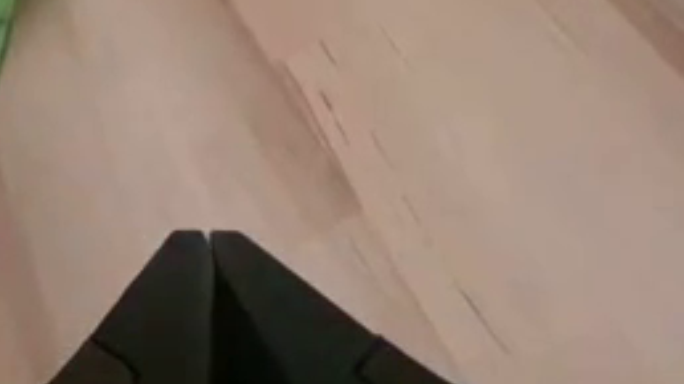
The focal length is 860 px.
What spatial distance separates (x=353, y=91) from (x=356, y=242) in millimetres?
60

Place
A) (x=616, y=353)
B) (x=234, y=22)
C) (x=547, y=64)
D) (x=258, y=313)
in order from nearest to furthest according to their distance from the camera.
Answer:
1. (x=258, y=313)
2. (x=616, y=353)
3. (x=547, y=64)
4. (x=234, y=22)

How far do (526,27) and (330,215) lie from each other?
0.099 m

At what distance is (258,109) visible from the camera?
1.120 feet

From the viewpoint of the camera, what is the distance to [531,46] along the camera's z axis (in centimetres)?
32.9

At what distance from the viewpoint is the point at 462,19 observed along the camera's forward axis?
0.338 metres

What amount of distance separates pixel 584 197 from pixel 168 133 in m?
0.154

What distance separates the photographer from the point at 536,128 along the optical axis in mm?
317

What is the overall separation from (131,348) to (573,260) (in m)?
0.244

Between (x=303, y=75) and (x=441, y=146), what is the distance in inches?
2.42

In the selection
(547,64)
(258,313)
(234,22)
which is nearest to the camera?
(258,313)

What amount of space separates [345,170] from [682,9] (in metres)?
0.126

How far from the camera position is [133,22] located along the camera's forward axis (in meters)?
0.371

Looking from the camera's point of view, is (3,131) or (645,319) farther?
(3,131)

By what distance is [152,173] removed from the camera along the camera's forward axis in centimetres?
34.2

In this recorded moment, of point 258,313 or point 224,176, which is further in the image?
point 224,176

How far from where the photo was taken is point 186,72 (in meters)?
0.356

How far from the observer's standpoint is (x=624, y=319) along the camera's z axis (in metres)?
0.291

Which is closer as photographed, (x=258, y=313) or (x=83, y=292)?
(x=258, y=313)

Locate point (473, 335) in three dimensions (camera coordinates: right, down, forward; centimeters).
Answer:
(3.9, 4.5, 29.6)

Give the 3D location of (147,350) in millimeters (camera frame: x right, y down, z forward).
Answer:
(-16, 13, 72)

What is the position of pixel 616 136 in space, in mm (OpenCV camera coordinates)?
(88, -19, 312)

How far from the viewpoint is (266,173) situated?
1.088 feet
